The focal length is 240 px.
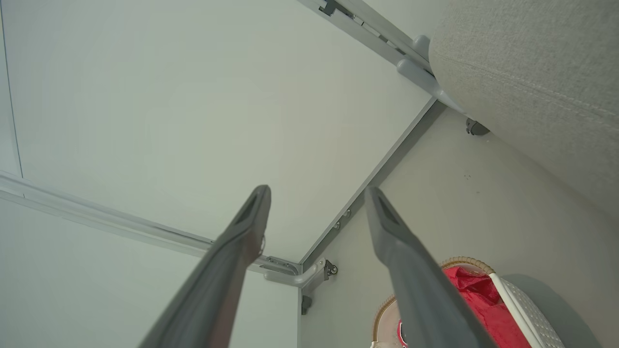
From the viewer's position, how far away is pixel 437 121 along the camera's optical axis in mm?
780

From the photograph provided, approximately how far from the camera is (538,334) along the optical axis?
26.4 centimetres

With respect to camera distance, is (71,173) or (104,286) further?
(71,173)

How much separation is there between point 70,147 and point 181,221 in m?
0.454

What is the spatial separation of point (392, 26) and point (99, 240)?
116.7cm

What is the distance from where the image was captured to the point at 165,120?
74.3cm

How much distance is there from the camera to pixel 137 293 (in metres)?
0.745

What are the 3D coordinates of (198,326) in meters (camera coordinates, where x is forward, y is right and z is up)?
(0.054, -0.026, -0.036)

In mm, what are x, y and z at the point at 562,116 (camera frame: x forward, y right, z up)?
(191, 214, 47)

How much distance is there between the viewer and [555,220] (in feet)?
1.336

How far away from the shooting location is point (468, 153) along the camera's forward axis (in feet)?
2.059

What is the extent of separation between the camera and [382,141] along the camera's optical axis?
32.03 inches

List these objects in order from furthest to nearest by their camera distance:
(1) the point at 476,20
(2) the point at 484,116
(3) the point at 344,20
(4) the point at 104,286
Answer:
(4) the point at 104,286
(3) the point at 344,20
(2) the point at 484,116
(1) the point at 476,20

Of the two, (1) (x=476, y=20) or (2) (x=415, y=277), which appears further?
(1) (x=476, y=20)

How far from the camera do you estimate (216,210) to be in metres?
0.958

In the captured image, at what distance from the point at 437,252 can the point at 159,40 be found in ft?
3.016

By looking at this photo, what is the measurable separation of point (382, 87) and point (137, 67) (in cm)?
71.2

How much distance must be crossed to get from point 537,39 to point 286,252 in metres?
1.082

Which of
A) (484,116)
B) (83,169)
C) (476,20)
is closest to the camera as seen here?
(476,20)

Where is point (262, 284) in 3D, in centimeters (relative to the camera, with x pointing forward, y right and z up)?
(97.3, -19.2, -46.2)

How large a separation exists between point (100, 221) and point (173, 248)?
28.1 centimetres

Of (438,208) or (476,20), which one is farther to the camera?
(438,208)

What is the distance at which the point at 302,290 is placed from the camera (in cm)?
109.4
